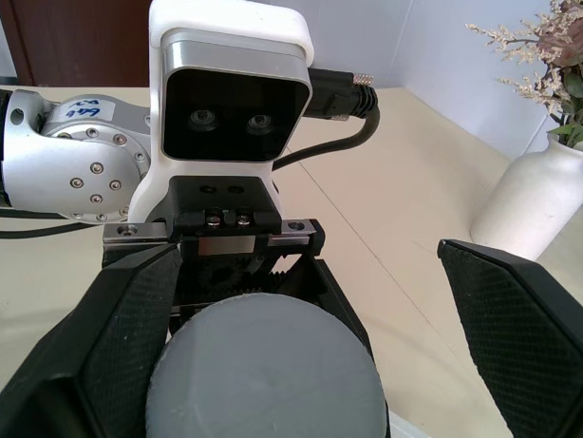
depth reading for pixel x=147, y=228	0.125m.
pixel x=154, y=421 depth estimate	0.064m.
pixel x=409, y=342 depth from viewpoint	0.325m.
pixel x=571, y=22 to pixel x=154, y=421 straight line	0.361m.
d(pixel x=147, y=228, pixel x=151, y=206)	0.022m.
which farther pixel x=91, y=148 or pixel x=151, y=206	Pixel x=91, y=148.
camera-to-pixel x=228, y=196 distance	0.129m.
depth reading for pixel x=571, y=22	0.277m.
